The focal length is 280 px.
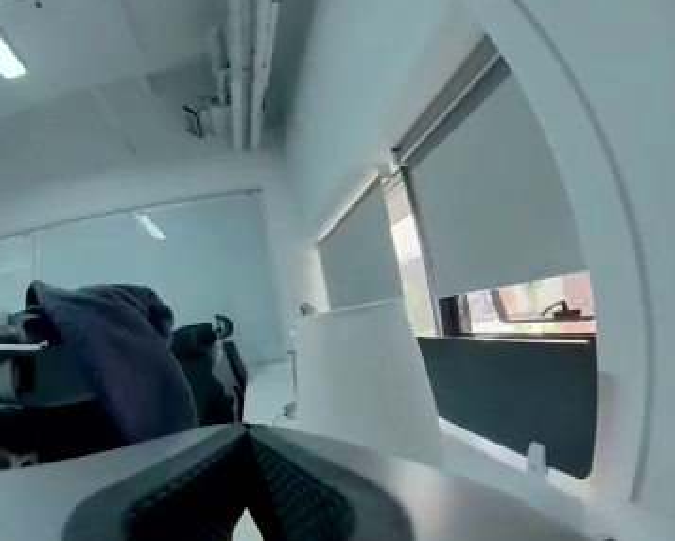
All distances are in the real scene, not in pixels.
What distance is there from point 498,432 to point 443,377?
23.0 centimetres

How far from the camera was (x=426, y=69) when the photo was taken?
0.812m

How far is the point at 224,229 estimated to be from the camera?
258.9 centimetres

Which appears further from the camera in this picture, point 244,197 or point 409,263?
point 244,197

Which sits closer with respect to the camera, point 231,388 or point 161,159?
point 231,388

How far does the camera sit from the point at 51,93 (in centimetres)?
170.5

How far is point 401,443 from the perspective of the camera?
22.8cm

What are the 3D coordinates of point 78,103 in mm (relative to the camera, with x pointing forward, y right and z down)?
(2078, -2715, -1989)

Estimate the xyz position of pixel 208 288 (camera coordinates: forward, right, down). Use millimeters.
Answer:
(2464, -1189, 163)

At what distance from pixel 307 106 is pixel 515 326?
5.927 ft

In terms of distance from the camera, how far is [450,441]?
0.702 m

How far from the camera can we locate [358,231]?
180.6 cm

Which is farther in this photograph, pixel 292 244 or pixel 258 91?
pixel 292 244

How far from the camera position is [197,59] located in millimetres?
2197

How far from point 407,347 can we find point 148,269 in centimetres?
272.8

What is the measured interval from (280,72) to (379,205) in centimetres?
175.9

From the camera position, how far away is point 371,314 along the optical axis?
0.253 meters

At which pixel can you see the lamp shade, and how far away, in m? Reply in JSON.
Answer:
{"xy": [367, 375], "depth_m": 0.237}

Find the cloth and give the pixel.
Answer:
[104,339]
